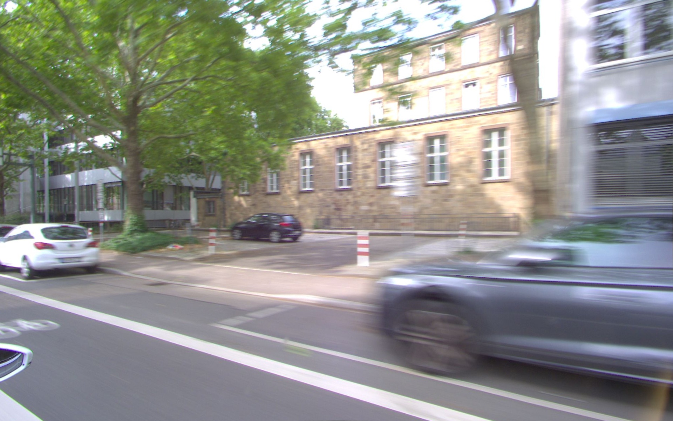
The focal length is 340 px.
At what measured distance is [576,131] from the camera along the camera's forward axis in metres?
10.1

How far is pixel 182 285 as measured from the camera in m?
8.69

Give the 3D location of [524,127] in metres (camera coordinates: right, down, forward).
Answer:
(4.12, -1.89, 7.55)

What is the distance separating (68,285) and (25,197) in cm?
4869

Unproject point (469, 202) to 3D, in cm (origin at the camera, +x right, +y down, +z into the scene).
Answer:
(840, -87, 2189)

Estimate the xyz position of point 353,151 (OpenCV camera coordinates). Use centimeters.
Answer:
(125, -479, 2618)

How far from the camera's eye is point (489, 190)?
21.3 metres

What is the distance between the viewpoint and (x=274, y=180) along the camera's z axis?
30.5 meters

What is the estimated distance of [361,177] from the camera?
84.8 ft

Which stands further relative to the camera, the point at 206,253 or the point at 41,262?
the point at 206,253

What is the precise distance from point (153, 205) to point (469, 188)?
45908mm

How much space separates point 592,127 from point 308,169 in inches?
831

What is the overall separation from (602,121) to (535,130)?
3804 millimetres

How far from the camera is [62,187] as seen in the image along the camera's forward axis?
46798 mm

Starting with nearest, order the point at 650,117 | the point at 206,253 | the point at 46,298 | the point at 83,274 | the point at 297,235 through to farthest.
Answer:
the point at 46,298 < the point at 650,117 < the point at 83,274 < the point at 206,253 < the point at 297,235

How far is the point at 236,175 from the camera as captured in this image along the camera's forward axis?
2718cm

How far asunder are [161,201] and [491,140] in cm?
4754

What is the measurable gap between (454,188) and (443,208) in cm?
144

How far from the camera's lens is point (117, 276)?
393 inches

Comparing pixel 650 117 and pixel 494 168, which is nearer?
pixel 650 117

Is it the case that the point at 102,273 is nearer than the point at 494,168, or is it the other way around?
the point at 102,273

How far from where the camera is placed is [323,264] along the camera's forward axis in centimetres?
1076

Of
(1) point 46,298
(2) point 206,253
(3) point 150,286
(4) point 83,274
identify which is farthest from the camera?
(2) point 206,253
